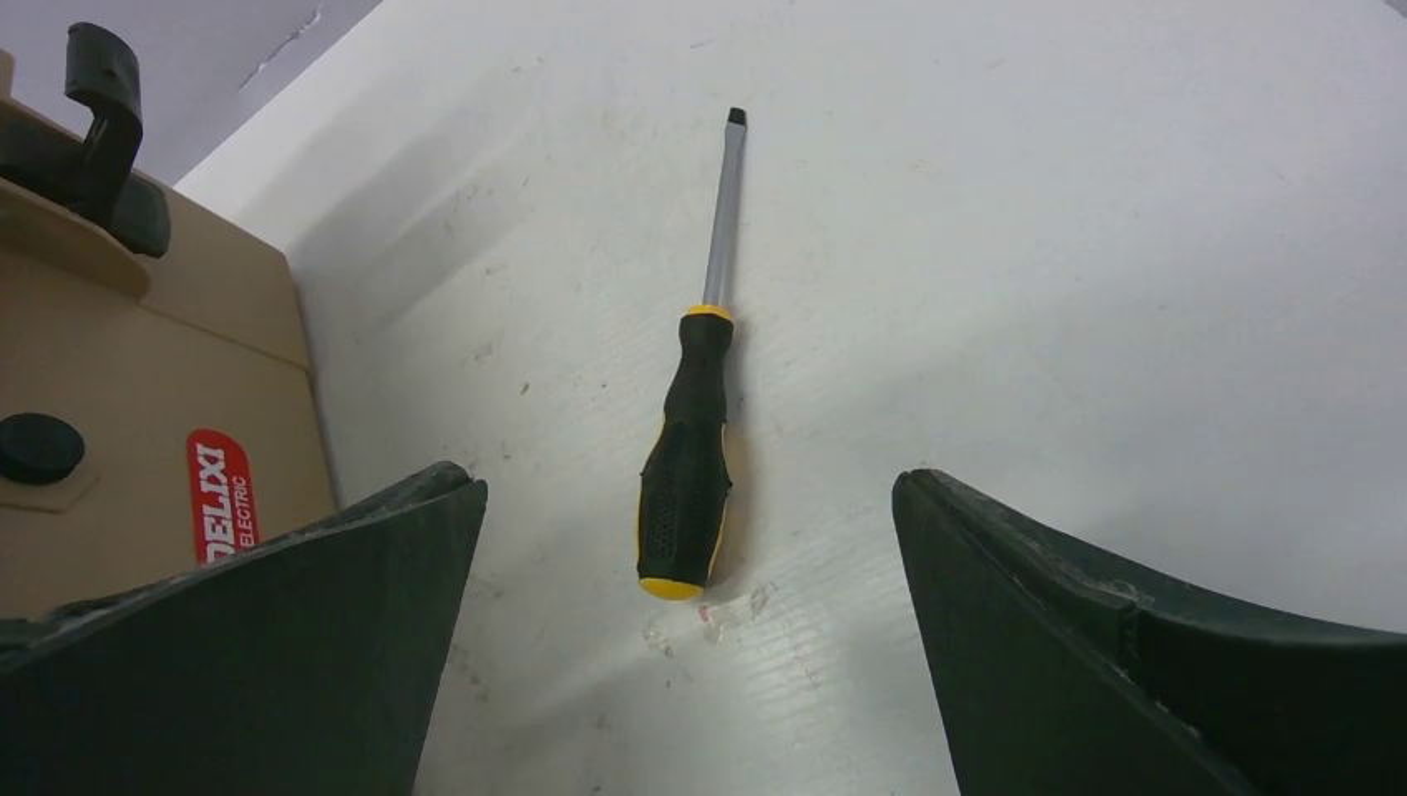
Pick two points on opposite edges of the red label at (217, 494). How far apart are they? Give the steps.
True size ≈ 2.4 cm
Edge pixels: (192, 497), (253, 492)
Apparent size = √((253 − 192)² + (497 − 492)²) = 61 px
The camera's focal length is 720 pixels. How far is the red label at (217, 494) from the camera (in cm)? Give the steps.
Distance from the camera = focal length × true size ÷ apparent size = 720 × 2.4 ÷ 61 = 28.3 cm
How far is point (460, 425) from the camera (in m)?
0.32
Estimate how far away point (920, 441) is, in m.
0.22
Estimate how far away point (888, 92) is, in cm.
27.2
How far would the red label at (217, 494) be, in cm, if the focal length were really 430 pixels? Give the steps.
Distance from the camera = focal length × true size ÷ apparent size = 430 × 2.4 ÷ 61 = 16.9 cm
